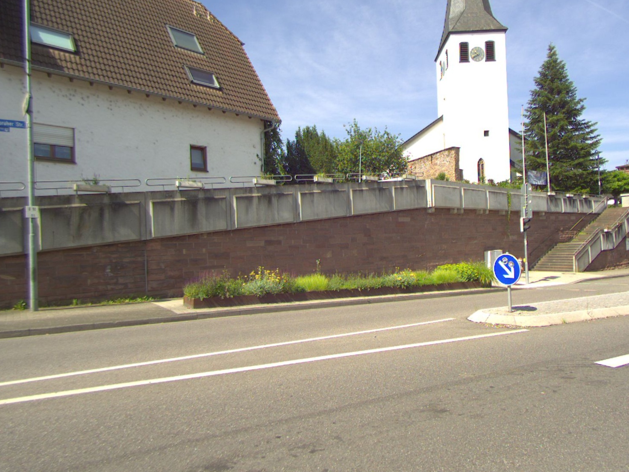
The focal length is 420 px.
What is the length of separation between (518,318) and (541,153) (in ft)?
120

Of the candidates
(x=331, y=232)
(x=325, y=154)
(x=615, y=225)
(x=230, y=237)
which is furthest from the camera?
(x=615, y=225)

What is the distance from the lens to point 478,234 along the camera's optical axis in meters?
22.6

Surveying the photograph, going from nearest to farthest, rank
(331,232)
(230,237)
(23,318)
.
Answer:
1. (23,318)
2. (230,237)
3. (331,232)

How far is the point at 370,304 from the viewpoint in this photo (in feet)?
37.0

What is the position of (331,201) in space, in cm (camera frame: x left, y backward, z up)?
(-66, -1574, 125)

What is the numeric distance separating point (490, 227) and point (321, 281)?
1507cm

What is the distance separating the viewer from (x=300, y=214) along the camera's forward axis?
14.8 m

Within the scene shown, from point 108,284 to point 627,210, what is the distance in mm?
32965

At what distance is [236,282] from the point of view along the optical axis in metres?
10.9

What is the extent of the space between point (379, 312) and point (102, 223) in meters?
7.20

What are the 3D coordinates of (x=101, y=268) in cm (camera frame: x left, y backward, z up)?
(540, -1100, -80)

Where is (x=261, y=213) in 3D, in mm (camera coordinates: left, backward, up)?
(1714, -13809, 688)

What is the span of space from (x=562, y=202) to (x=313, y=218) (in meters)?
22.3

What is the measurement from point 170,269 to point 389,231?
31.0ft

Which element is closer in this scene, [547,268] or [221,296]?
[221,296]

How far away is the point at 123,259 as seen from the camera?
1130 centimetres

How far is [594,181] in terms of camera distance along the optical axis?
37.7 meters

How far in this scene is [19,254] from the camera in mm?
9918

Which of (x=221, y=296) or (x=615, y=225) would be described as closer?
(x=221, y=296)

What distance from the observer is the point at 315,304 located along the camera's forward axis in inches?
441

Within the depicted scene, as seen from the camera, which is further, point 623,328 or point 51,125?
point 51,125

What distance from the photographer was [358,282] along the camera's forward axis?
13.0 metres
